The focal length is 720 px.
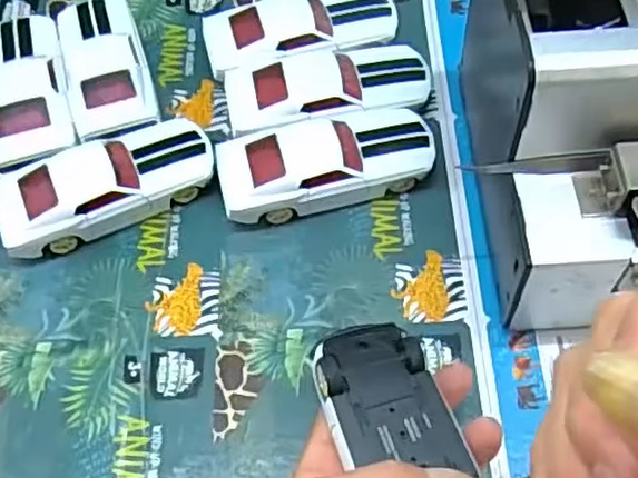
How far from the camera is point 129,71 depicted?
0.465 meters

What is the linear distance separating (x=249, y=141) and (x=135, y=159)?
70mm

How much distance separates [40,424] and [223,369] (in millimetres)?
99

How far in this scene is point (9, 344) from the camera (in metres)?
0.413

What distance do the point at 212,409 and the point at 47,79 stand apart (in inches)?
9.58

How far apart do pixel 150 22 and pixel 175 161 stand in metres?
0.147

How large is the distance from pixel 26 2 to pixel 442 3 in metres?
0.313

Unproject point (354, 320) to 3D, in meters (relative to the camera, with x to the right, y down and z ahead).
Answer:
(0.020, 0.046, 0.407)

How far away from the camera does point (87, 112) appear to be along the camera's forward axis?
1.492 feet

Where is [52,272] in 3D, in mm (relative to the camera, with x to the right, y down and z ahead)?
(-157, 20, 432)

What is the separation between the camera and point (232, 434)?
0.379 metres

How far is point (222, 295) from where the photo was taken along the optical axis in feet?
1.376

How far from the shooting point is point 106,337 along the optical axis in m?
0.411

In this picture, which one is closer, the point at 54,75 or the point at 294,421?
the point at 294,421

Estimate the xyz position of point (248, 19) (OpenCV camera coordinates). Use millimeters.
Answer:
(-47, -148, 485)

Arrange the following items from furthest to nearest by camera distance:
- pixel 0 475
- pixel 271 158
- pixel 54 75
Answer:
pixel 54 75
pixel 271 158
pixel 0 475

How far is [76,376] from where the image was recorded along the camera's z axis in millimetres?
400

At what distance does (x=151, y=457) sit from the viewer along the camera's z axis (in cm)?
37.6

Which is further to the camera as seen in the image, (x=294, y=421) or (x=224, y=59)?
(x=224, y=59)

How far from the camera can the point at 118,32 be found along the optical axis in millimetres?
493

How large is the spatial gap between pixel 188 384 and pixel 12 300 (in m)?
0.119

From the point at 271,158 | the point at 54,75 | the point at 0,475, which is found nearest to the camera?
the point at 0,475

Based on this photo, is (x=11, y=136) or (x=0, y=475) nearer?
(x=0, y=475)
